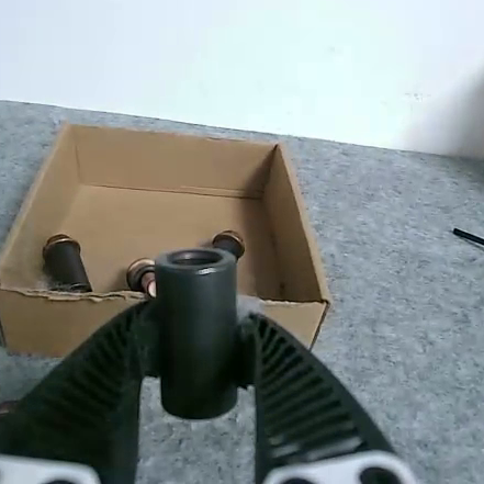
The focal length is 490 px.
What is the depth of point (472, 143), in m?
0.510
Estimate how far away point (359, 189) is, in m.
0.429
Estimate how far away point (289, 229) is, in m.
0.310
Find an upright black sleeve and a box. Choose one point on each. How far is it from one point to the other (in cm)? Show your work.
Upright black sleeve: at (193, 285), depth ≈ 11.4 cm
Box: at (47, 319), depth ≈ 23.4 cm
Offset in the image plane ≈ 8.3 cm
Depth offset = 23.4 − 11.4 = 12.0 cm
Distance = √(offset in the image plane² + depth offset²) = √(8.3² + 12.0²) = 14.6 cm
